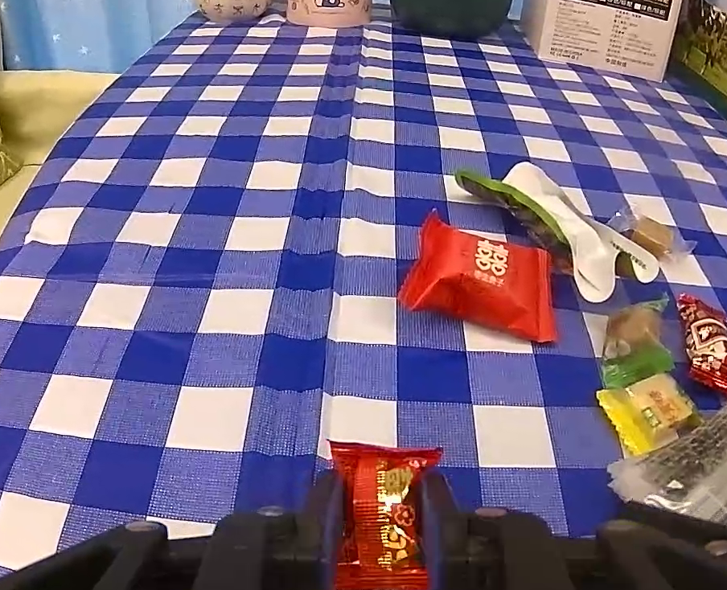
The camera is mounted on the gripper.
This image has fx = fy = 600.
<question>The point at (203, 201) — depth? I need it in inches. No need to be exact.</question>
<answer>12 in.</answer>
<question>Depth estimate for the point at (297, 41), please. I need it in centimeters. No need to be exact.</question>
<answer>51 cm.</answer>
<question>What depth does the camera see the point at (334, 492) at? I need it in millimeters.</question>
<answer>119 mm.</answer>
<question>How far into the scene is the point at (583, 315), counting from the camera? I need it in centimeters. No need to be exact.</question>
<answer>26 cm.</answer>
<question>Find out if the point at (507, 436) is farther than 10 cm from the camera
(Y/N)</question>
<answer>Y.</answer>
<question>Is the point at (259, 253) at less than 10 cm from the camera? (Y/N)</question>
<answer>N.</answer>
